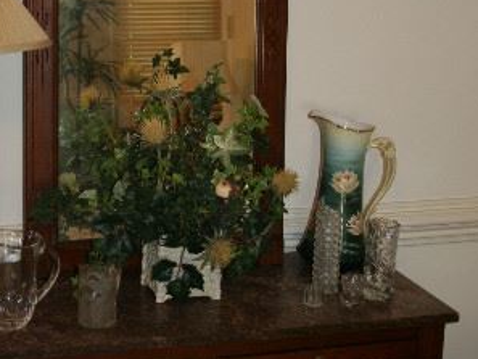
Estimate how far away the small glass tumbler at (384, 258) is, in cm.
246.9
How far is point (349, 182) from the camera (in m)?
2.514
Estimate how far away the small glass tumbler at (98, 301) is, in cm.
219.9
